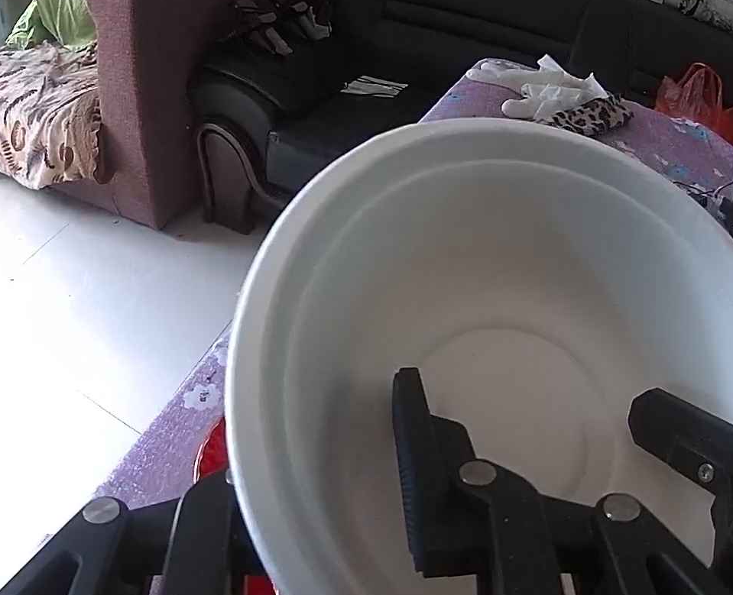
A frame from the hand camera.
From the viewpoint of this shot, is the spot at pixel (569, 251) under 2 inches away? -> No.
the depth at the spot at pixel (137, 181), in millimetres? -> Around 1249 millimetres.
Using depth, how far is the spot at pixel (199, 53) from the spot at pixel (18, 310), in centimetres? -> Around 93.8 centimetres.
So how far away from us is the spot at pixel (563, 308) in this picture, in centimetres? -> Around 14.9 centimetres.
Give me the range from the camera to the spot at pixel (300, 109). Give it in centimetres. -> Around 117.8 centimetres.
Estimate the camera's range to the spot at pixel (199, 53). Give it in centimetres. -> Around 111.7 centimetres.
